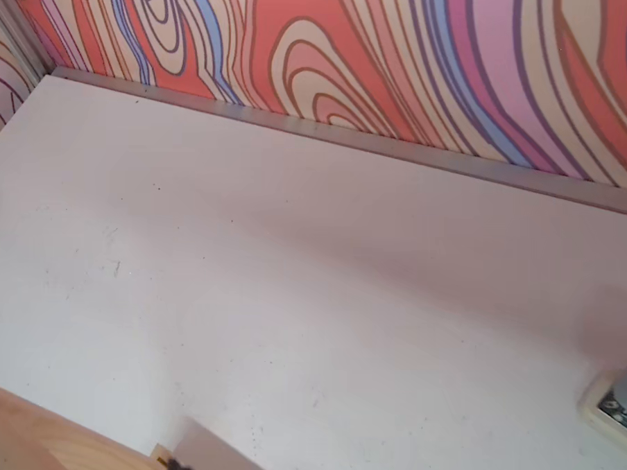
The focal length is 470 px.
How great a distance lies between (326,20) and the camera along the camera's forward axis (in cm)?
44.4

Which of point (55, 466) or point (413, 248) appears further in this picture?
point (413, 248)

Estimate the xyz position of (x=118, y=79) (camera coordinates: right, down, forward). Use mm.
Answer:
(-277, -210, 619)

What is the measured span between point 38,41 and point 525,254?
0.667 m

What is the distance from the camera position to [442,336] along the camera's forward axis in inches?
15.86

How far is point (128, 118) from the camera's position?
0.556m

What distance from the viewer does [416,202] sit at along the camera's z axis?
463 mm

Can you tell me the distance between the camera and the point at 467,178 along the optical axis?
1.548 feet

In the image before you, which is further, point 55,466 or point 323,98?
point 323,98

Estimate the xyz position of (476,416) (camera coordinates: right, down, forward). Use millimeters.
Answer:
(105, 118, 374)

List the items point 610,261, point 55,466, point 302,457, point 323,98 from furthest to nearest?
point 323,98, point 610,261, point 302,457, point 55,466

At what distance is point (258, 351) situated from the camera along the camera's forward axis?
40.2 cm

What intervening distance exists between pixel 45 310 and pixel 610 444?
459 millimetres

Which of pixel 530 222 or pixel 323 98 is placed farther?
pixel 323 98

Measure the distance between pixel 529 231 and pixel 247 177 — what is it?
0.245 metres

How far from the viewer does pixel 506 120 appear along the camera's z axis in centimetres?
46.3

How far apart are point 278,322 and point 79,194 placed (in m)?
0.283

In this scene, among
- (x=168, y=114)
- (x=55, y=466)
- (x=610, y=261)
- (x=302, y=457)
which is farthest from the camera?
(x=168, y=114)

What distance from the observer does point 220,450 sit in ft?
1.195

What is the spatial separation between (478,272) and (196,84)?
1.210ft

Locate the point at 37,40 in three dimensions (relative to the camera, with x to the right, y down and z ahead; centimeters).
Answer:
(-41.4, -27.9, 62.1)

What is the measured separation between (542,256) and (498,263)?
0.098ft

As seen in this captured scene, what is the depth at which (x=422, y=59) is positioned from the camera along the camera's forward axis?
44.3 cm
